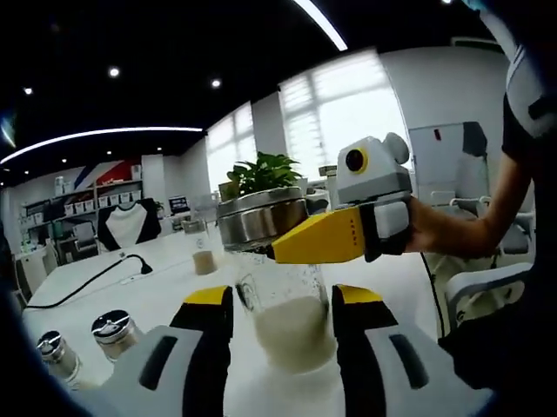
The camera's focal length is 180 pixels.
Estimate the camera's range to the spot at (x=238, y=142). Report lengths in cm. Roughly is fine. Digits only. 333
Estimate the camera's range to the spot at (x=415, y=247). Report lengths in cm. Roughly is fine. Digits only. 16
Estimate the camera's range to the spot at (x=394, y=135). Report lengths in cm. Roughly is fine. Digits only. 15
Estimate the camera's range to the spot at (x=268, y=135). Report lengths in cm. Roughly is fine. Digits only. 283
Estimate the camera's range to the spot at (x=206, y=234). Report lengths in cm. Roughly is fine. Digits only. 38
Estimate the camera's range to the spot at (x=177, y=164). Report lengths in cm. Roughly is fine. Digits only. 471
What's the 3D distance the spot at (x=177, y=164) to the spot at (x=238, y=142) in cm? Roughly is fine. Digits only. 271
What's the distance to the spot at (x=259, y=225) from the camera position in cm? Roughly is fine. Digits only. 9
